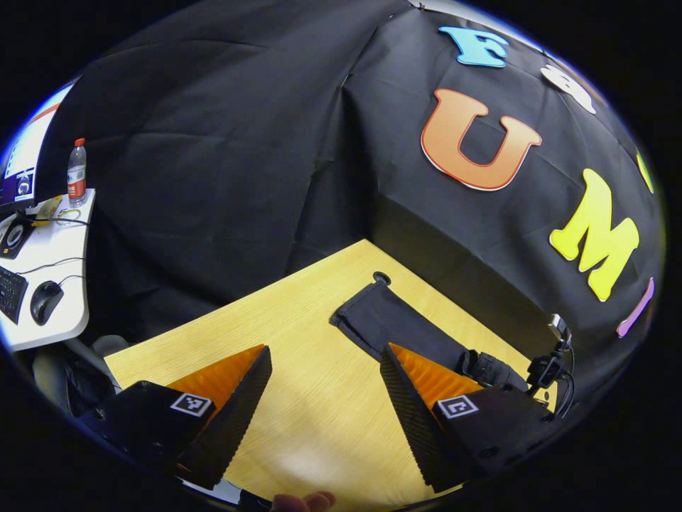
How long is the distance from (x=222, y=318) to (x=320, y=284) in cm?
22.0

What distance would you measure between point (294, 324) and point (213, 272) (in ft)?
1.439

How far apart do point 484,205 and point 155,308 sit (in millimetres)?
991

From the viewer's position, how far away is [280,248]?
2.557 feet

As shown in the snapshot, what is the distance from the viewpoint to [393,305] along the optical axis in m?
0.471

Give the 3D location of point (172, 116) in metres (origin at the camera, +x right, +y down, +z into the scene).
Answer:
(-0.369, -0.358, 0.305)

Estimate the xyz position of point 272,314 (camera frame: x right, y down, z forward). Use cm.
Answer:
(-11.2, 10.9, 35.0)

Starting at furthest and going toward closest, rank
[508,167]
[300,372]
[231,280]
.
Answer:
[231,280] → [508,167] → [300,372]

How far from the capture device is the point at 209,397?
0.070m

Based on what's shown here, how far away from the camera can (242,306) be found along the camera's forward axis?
0.338 metres

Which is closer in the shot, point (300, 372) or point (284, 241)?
point (300, 372)

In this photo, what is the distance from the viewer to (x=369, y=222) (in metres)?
0.708

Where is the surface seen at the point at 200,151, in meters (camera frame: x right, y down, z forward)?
(-0.338, -0.295, 0.422)

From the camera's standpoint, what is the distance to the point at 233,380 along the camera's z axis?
91mm

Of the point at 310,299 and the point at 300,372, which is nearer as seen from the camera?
the point at 300,372

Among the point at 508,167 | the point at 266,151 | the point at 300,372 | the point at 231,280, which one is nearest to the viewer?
the point at 300,372

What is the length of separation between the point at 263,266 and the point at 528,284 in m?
0.856

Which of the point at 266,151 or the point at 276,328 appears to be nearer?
the point at 276,328

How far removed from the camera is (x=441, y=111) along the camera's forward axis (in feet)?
1.454

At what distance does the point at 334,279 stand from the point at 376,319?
0.140 metres

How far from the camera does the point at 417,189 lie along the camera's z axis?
0.567 meters

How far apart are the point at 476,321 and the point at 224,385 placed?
2.342 feet

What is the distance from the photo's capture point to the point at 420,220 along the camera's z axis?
594 mm
